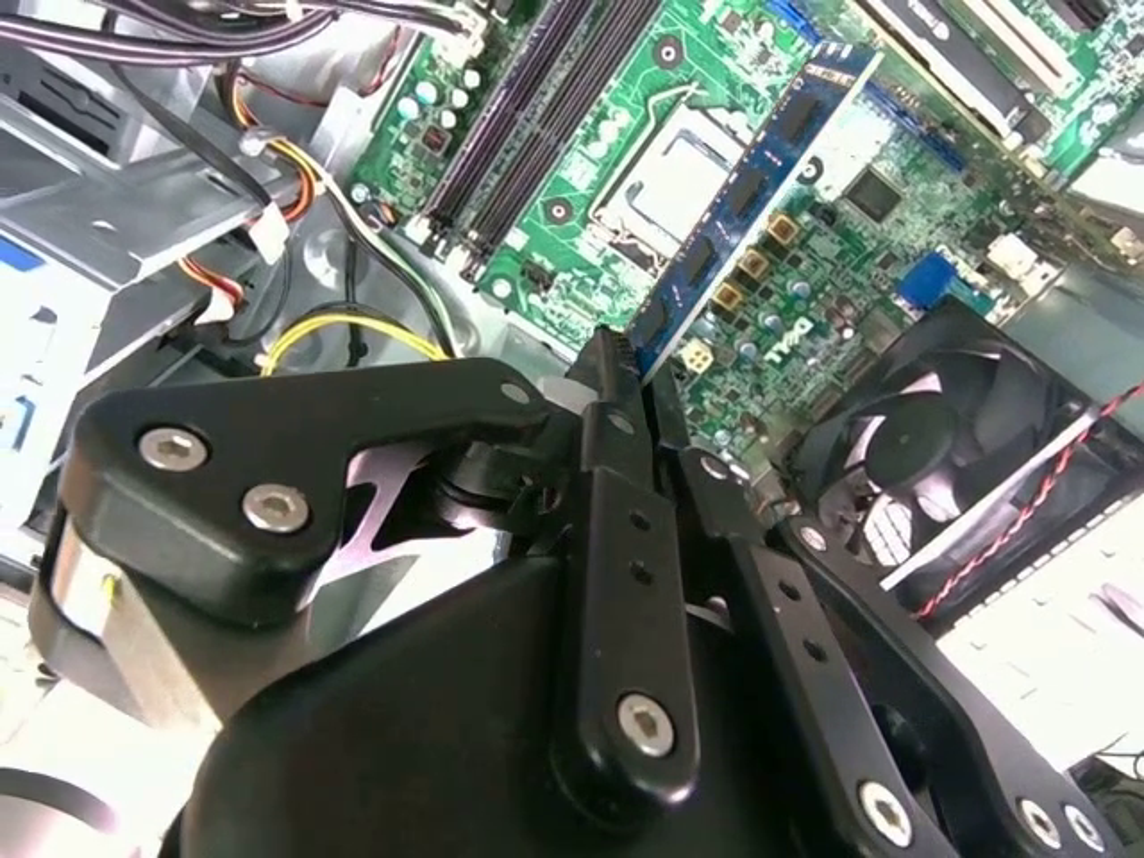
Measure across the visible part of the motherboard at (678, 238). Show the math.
Real span ≈ 26.5 cm
Endpoints: (410, 238), (1109, 238)
Span in the image = 1109 - 410 = 699 px
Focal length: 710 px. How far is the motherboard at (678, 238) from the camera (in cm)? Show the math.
Depth = focal length × real span / span in the image = 710 × 26.5 / 699 = 26.9 cm
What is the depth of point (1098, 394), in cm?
22.0
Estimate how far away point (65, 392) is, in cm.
18.8
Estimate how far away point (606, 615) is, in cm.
7.4
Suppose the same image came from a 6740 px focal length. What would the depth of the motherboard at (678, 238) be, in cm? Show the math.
Depth = focal length × real span / span in the image = 6740 × 26.5 / 699 = 255.5 cm
